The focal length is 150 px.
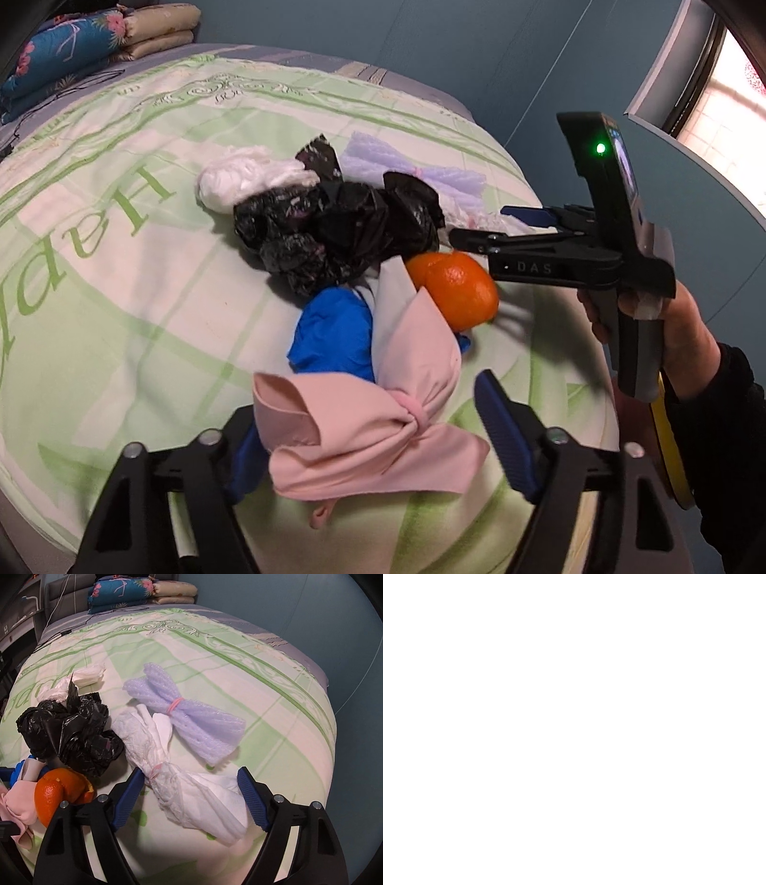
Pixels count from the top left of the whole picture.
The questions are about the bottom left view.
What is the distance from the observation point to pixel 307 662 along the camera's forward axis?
0.708 m

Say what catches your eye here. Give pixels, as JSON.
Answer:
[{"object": "grey headboard", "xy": [67, 591]}, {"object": "black cable", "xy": [66, 632]}]

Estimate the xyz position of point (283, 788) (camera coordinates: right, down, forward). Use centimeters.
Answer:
(9.6, 6.1, 12.2)

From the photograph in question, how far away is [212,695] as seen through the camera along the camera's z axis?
0.209 metres

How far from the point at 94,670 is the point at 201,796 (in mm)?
221

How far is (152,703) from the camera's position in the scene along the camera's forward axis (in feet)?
0.513

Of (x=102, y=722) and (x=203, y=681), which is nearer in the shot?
(x=102, y=722)

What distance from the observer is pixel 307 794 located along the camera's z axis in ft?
0.388

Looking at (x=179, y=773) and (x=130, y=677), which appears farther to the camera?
(x=130, y=677)

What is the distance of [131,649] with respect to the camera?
27.8 centimetres

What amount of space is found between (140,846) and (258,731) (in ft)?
0.575

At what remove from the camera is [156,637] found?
330mm

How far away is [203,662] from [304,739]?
22.6cm

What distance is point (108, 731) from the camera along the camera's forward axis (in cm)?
12.0

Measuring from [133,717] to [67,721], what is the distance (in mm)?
61

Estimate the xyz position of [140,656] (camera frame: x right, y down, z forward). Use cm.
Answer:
(-10.3, -14.9, 26.1)

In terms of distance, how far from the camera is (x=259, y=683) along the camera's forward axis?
0.241 m

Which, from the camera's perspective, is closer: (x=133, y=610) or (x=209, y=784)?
(x=209, y=784)
